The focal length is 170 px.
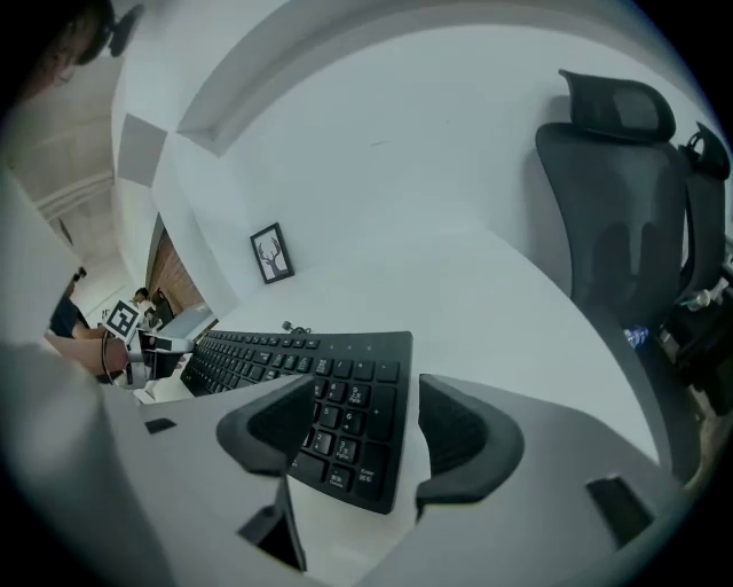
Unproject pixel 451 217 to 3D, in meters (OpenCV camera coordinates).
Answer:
(0.223, -0.190, 0.408)

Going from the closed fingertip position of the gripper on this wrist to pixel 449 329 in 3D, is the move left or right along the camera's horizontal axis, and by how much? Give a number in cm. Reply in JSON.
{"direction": "right", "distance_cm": 10.2}

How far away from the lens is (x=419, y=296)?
0.26m

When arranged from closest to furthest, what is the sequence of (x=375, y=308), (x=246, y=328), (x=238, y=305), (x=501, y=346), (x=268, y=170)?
(x=501, y=346)
(x=375, y=308)
(x=246, y=328)
(x=268, y=170)
(x=238, y=305)

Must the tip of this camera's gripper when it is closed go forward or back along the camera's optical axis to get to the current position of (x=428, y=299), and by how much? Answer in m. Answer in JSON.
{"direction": "forward", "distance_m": 0.135}

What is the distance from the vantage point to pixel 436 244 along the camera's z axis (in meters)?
0.40

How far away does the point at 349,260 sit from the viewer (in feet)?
1.70

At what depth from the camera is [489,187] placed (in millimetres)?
338

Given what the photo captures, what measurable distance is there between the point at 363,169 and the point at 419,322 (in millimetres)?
416

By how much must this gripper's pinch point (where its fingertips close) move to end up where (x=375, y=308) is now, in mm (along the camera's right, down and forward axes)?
(20, -23, 161)

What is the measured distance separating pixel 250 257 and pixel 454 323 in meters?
0.72

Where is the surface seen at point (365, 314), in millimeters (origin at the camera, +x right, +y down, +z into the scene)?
(-1, 38, 263)

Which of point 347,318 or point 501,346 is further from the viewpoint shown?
point 347,318

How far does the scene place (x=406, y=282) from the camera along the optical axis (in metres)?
0.30

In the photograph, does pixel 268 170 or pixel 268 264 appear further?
pixel 268 264

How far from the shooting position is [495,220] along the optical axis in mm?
374

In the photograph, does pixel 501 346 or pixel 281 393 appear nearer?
pixel 281 393

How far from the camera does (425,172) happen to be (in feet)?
1.21

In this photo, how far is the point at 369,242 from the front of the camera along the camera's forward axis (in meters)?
0.51

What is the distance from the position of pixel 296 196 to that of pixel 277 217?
0.370 feet

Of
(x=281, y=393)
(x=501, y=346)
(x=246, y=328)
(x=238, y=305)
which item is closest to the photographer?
(x=281, y=393)

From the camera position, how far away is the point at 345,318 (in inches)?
10.75

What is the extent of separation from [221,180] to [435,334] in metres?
0.85

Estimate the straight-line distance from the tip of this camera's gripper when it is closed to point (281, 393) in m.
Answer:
0.05

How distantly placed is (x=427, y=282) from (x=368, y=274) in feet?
0.48

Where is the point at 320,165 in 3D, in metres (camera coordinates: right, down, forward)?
(-0.133, -0.354, 0.424)

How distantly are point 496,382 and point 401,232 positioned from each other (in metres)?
0.43
